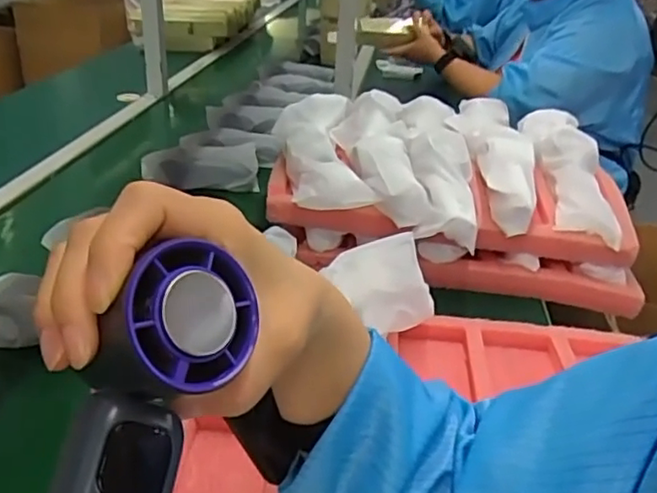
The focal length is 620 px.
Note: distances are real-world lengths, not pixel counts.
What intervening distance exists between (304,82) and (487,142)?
65.3 cm

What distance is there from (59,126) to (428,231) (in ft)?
2.913

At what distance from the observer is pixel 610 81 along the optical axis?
125.5cm

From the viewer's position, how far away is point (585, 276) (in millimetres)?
724

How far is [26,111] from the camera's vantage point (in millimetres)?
1152

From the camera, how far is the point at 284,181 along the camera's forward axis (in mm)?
738

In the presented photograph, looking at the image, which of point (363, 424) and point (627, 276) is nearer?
point (363, 424)

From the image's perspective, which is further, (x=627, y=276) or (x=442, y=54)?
(x=442, y=54)

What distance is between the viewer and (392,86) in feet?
5.208

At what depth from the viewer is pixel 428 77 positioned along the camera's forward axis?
1574 millimetres

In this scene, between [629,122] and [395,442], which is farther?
[629,122]

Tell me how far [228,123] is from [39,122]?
1.381 feet

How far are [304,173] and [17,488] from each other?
1.397 ft

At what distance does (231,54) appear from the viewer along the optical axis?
69.94 inches

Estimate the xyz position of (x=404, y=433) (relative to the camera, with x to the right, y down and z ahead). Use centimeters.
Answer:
(3.8, 9.5, 32.2)

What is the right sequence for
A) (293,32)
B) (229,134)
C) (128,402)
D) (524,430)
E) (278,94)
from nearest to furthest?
(128,402)
(524,430)
(229,134)
(278,94)
(293,32)

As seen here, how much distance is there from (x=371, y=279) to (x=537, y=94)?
0.850 m

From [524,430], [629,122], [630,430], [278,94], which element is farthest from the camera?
[629,122]

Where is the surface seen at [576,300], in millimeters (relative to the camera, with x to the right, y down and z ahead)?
(284, 61, 733)

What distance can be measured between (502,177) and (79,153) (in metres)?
0.662

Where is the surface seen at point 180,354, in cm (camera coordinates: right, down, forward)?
(-5.0, 3.6, 20.5)

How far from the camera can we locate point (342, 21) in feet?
4.453

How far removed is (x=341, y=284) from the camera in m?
0.532
